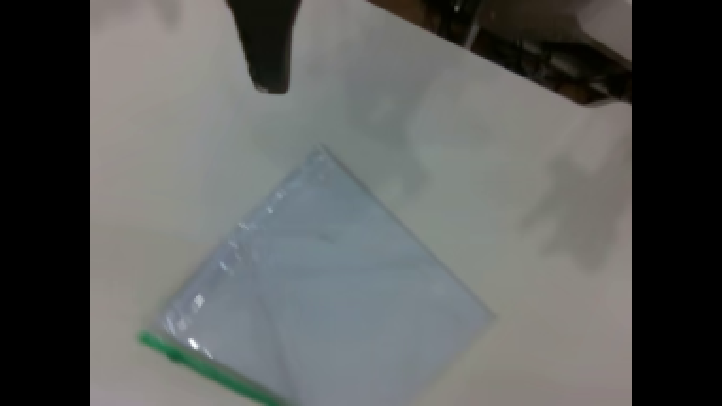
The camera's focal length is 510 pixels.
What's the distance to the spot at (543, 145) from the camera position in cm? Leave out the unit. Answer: 56.4
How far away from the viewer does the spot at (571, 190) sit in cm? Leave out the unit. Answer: 59.8
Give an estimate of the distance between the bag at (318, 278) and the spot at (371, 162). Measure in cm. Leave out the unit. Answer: 13.0
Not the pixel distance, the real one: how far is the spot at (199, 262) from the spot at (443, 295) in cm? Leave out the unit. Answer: 26.9
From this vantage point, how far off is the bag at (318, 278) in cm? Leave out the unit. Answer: 52.0
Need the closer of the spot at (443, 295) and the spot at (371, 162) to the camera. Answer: spot at (371, 162)
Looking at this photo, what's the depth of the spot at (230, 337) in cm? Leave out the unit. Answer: 50.8
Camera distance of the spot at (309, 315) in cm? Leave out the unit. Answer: 53.1
